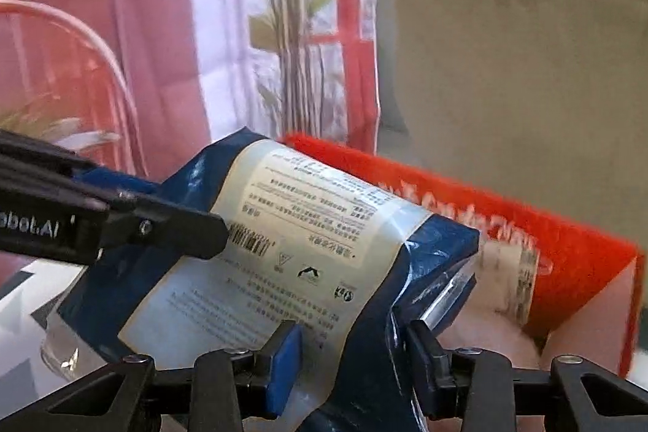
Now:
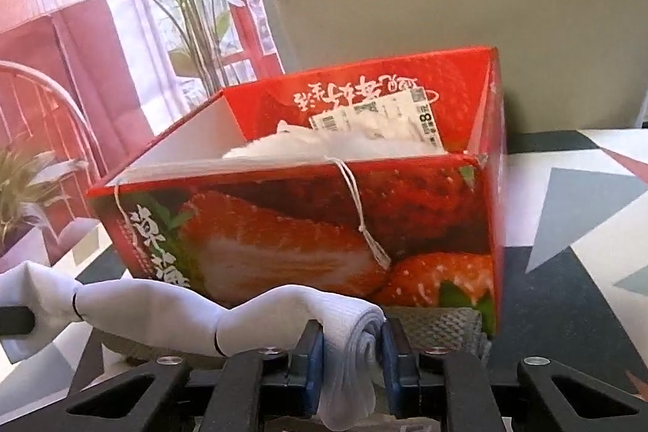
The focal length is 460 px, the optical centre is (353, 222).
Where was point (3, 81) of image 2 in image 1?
[32, 28]
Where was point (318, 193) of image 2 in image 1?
out of view
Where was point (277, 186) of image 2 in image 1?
out of view
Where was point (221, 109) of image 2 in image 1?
hidden
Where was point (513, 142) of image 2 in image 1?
hidden
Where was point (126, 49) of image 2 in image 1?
[198, 7]
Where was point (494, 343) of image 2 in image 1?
out of view
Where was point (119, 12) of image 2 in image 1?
out of view
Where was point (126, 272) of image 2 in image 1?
hidden
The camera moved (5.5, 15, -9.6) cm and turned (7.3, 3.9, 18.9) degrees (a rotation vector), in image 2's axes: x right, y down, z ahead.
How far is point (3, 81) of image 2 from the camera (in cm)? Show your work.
Match in image 1: (32, 28)
Lens distortion: too large to triangulate
Depth: about 44.9 cm
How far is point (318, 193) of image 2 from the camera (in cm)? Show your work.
Match in image 1: out of view, so can't triangulate
Depth: about 25.0 cm
